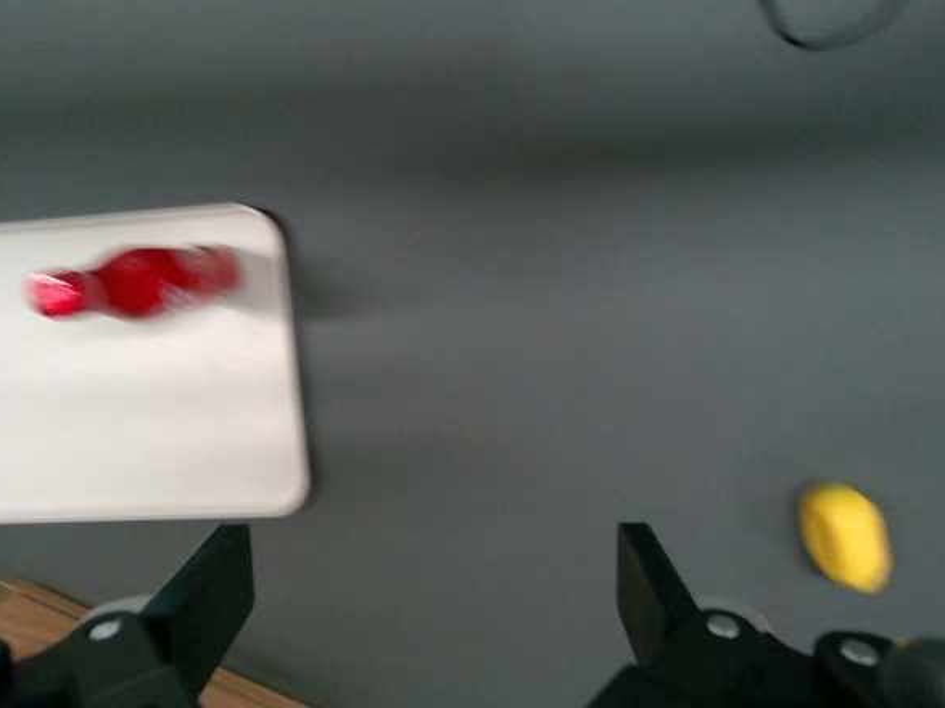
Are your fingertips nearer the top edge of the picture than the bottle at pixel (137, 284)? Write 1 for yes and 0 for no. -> 0
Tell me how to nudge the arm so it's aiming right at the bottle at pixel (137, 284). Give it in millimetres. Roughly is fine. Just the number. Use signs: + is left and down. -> [192, -48]
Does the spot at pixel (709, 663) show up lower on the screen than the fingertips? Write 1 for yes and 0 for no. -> 1
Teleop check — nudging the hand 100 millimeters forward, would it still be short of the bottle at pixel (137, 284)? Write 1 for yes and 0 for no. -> 1
